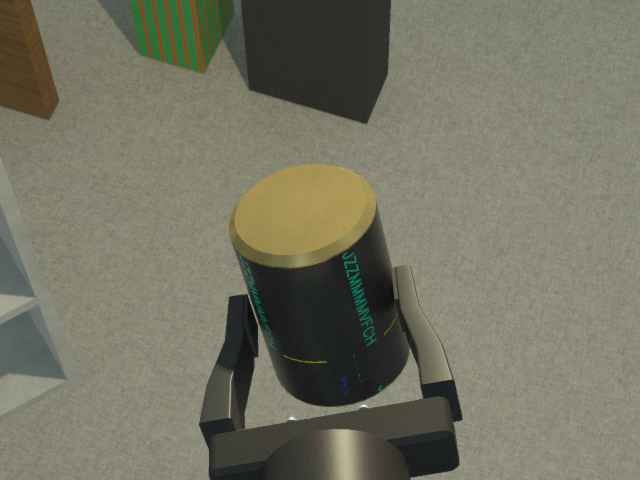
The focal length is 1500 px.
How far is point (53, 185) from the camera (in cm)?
218.5
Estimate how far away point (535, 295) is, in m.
2.082
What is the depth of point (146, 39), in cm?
225.5
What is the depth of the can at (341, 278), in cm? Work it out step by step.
Actual span ~ 7.1 cm
Edge pixels: (254, 308), (390, 263)
Apparent span = sqrt((390 - 254)**2 + (308 - 263)**2) = 143 px
Depth = focal length * actual span / apparent span = 1500 * 7.1 / 143 = 74.5 cm
